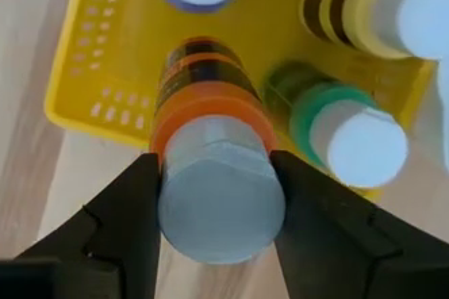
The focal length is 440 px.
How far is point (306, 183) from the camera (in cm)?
8.6
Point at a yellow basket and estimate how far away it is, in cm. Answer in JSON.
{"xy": [126, 27], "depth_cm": 23.4}
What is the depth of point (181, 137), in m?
0.099
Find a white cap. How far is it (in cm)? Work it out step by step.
Position in the image: (357, 135)
Edge pixels: (327, 106), (391, 177)
Size in the image = sqrt((391 - 327)^2 + (177 - 106)^2) = 96 px
True size: about 3.2 cm
Distance from the camera = focal length * true size / size in the image = 440 * 3.2 / 96 = 14.7 cm
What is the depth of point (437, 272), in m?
0.046
